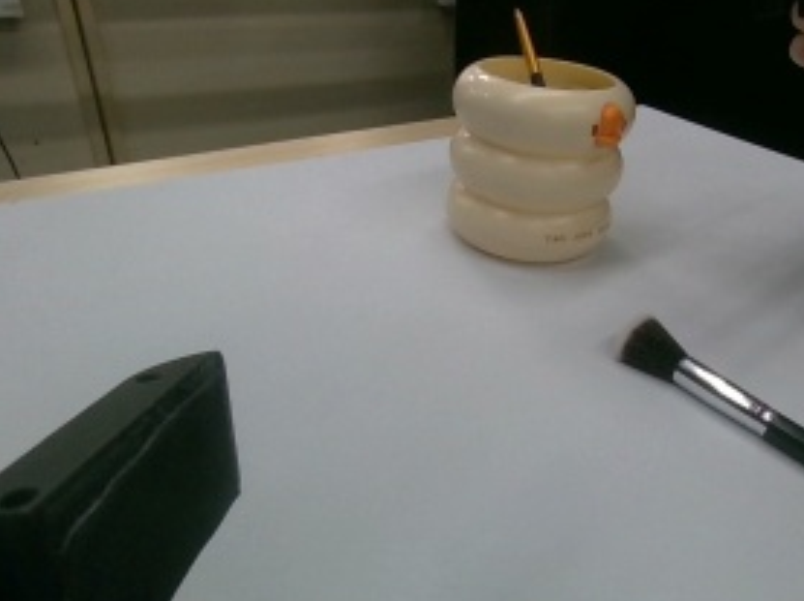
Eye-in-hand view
1. Does the cup at pixel (535, 152) need to be pushed right or left to be horizontally centred in the photo?
(A) left
(B) right
A
2. Is the cup at pixel (535, 152) narrow enough to fit between gripper fingers opened all the way to 20 cm?
(A) No
(B) Yes
B
3. Tell me which way the brush at pixel (654, 352) should move sideways to be centred in the frame.
(A) left
(B) right
A
4. Moving the brush at pixel (654, 352) toward the cup at pixel (535, 152): up or down, as seen in the picture?
(A) down
(B) up
B
